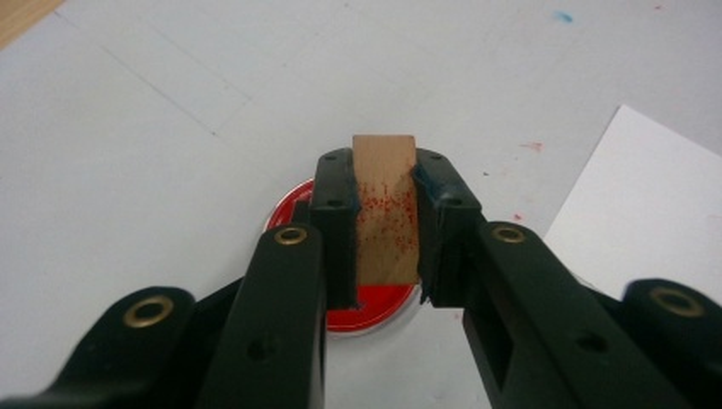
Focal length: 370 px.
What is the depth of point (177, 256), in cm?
18.8
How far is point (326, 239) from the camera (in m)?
0.08
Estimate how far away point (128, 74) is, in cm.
22.4
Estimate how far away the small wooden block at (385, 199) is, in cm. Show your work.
Physical span ≈ 4.3 cm
Opposite edges: (383, 136), (388, 284)
Apparent span = √((388 − 383)² + (284 − 136)²) = 148 px
Depth = focal length × physical span / apparent span = 370 × 4.3 / 148 = 10.8 cm
